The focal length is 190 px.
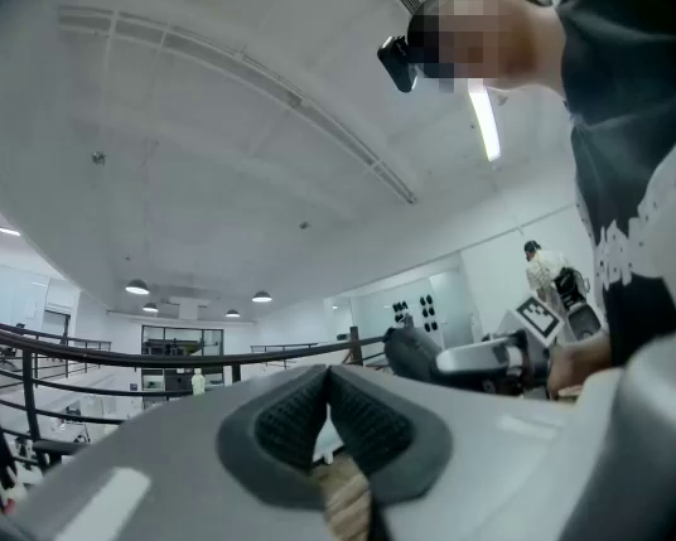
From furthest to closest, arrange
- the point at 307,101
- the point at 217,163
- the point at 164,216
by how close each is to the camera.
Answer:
the point at 164,216
the point at 217,163
the point at 307,101

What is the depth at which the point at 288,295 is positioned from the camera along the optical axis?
608.0 centimetres

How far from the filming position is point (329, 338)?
5.074m

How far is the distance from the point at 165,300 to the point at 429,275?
347.89 inches

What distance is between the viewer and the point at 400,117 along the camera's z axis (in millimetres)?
2174

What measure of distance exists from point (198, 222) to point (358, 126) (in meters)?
3.732

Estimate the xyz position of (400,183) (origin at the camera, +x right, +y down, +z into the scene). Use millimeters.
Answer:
(1145, -1584, 3235)

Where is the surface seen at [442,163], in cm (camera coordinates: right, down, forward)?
(189.9, -194.0, 298.6)

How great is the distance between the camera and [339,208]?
397.3 cm

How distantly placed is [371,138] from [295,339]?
18.875 feet

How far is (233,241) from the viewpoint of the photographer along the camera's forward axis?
4506mm

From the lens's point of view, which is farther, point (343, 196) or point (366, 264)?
point (366, 264)

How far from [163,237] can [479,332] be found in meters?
7.564

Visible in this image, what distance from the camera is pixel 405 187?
131.87 inches

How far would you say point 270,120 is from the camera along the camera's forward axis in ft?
6.655

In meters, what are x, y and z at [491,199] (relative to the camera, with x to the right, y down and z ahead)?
(2.806, -1.289, 2.872)

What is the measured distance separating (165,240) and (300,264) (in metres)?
3.828

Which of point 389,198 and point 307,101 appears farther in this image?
point 389,198

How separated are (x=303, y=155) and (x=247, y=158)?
85.8cm

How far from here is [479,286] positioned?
2.998 meters

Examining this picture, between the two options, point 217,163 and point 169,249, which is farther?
point 169,249

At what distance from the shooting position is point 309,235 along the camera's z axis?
193.30 inches

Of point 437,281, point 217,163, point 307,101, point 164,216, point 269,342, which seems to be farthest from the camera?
point 269,342
